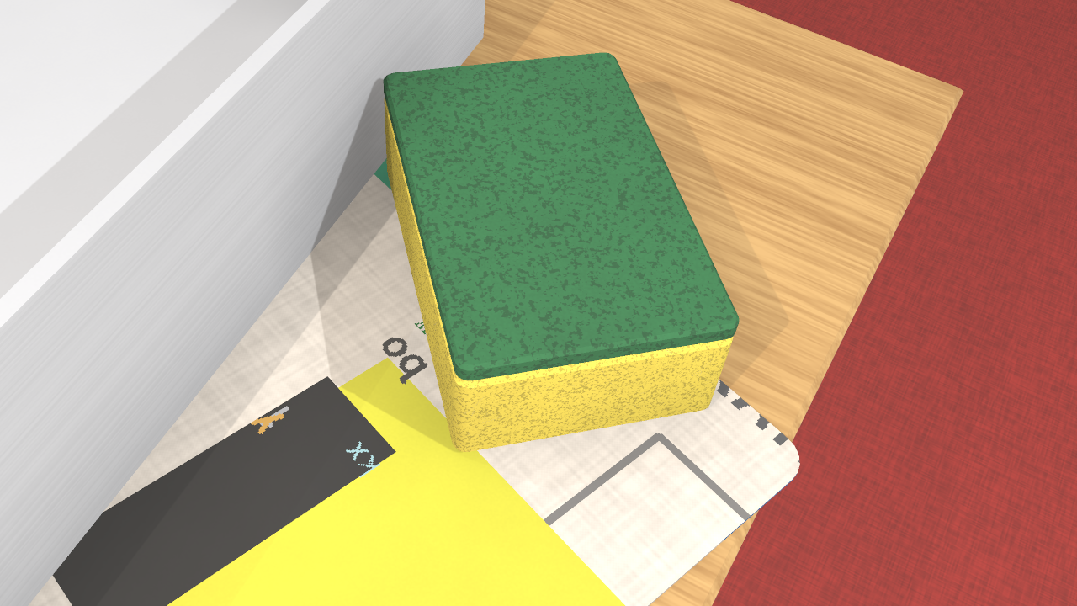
The scene depth at the spot at pixel x=249, y=257 is eleven inches.
Between the spot at pixel x=139, y=337 and the spot at pixel x=590, y=172, the one more in the foreground is the spot at pixel x=139, y=337.
From the lens, the sponge at x=549, y=251 is about eleven inches away.
